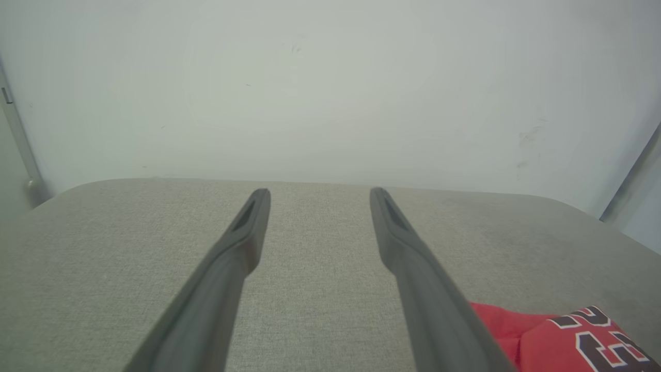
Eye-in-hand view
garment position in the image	<547, 335>
